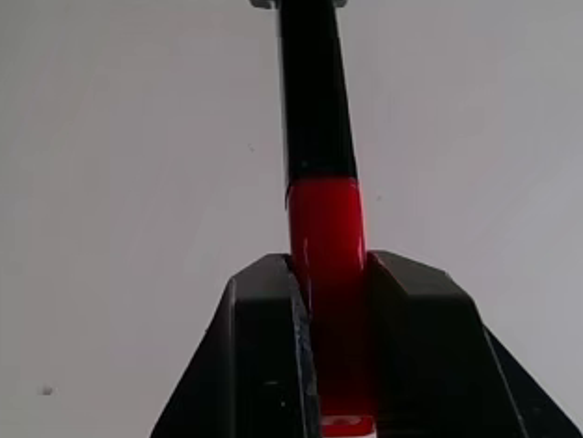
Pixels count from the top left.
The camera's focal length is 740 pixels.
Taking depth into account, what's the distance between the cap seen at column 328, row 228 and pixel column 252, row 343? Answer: Around 29 mm
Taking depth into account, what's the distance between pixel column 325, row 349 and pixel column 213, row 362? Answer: Around 22 mm
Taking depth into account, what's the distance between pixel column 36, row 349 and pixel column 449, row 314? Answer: Around 131 mm
